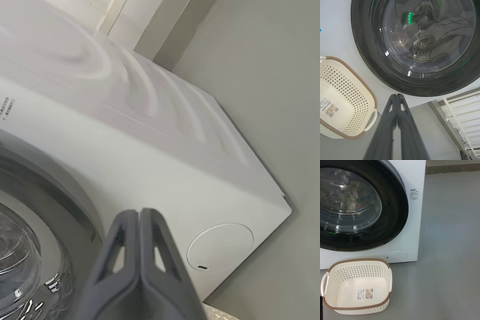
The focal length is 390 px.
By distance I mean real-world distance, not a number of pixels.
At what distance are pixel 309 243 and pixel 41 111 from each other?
1.295 feet

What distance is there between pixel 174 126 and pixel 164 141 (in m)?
0.061

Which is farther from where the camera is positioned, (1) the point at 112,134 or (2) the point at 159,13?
(2) the point at 159,13

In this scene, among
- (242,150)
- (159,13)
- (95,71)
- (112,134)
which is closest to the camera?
(112,134)

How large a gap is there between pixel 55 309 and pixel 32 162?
0.783 ft

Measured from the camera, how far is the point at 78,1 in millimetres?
1055

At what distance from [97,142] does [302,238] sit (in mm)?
323

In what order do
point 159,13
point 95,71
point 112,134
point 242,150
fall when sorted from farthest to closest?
point 159,13
point 242,150
point 95,71
point 112,134

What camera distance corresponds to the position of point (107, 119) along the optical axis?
0.447 m

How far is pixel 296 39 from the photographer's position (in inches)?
28.57

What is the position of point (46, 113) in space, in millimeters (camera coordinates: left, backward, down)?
(118, -400, -48)

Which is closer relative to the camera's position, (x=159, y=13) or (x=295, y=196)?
(x=295, y=196)

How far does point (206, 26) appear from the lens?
104.9cm

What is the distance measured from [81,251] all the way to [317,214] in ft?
1.065

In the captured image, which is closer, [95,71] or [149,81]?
[95,71]

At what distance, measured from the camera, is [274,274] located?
1.898 feet

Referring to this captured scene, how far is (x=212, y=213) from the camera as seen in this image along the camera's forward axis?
1.746ft

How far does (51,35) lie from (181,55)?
57.7cm

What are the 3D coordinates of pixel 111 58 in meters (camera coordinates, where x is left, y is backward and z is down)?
(0.080, -0.633, -0.165)

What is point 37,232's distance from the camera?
1.513ft

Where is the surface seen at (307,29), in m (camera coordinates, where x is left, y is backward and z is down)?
(-0.260, -0.709, -0.230)

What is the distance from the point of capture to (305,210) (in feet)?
1.887

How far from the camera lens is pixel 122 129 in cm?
44.6
